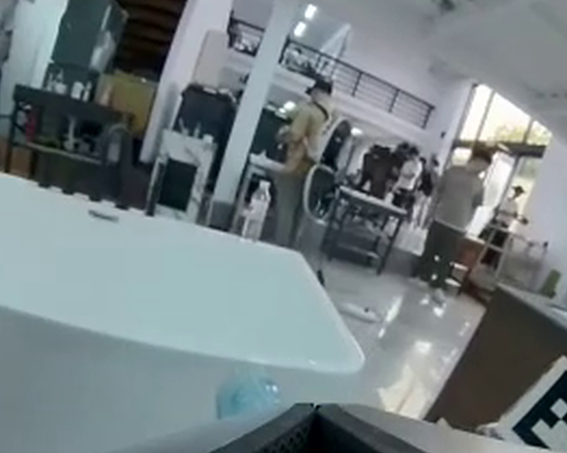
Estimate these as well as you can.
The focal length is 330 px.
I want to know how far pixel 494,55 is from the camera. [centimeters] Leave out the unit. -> 310
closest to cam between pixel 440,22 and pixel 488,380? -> pixel 488,380
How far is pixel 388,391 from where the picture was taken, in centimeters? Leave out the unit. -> 150
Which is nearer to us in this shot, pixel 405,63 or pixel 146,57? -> pixel 146,57
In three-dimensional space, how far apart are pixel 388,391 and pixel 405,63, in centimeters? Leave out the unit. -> 704
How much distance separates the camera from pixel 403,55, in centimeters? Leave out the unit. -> 644
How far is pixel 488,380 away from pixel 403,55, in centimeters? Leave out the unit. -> 723
